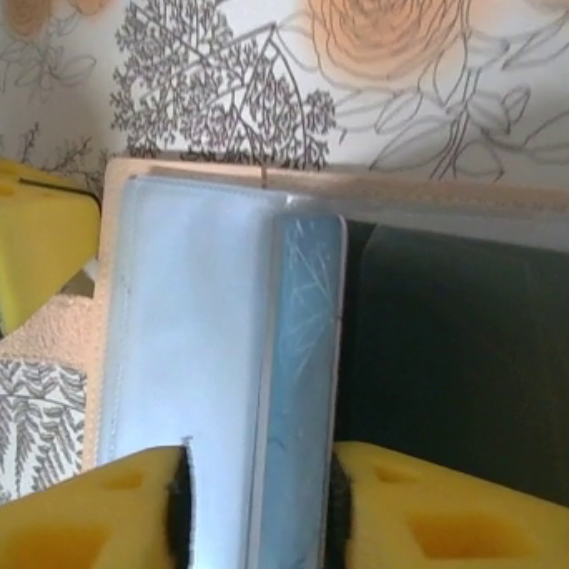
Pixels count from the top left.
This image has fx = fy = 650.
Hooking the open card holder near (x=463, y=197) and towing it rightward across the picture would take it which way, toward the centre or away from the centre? away from the centre
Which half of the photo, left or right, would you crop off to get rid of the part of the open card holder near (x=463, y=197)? right
